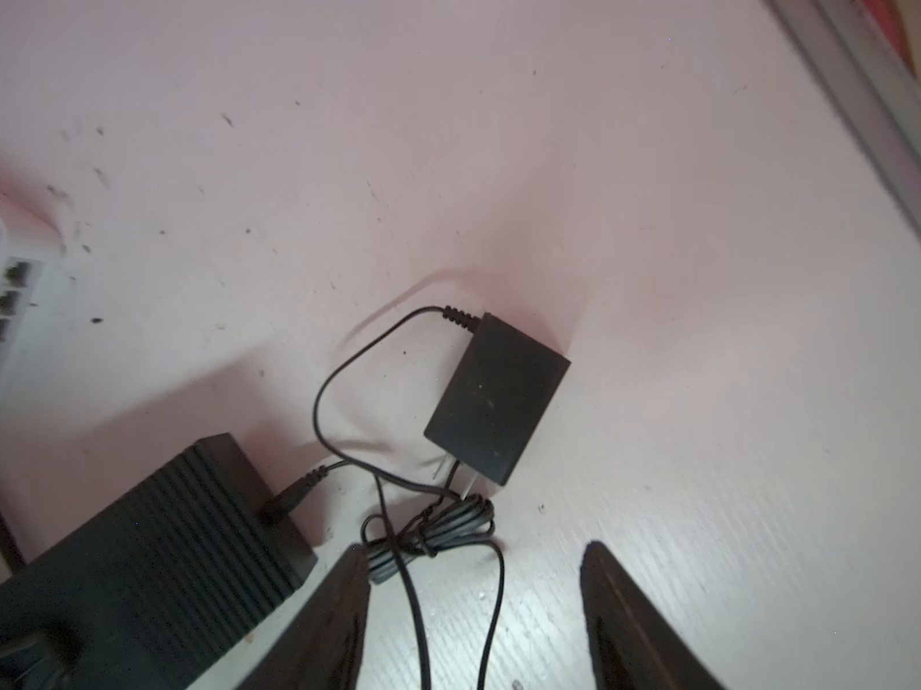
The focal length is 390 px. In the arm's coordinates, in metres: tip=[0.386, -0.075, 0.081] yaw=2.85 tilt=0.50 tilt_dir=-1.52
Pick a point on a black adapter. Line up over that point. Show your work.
Black adapter: at (503, 384)
Going straight down, the gripper lands at: (493, 473)
Offset right in the picture: about 0.007 m
Offset up in the picture: about 0.037 m
Picture right, in the arm's axes = (cos(yaw), sin(yaw)) = (cos(2.85), sin(2.85)) = (-0.958, 0.287)
Picture up, in the arm's axes = (-sin(yaw), cos(yaw)) = (-0.287, -0.958)
Move = offset right * picture right + offset up * picture up = 0.007 * (-0.958, 0.287) + 0.037 * (-0.287, -0.958) = (-0.017, -0.033) m
Target = tip + move = (0.386, -0.075) + (-0.017, -0.033) = (0.369, -0.108) m
Length of the move = sqrt((-0.017)^2 + (-0.033)^2) = 0.037 m
Lined up before the move (within 0.02 m)? 0.037 >= 0.02, so no
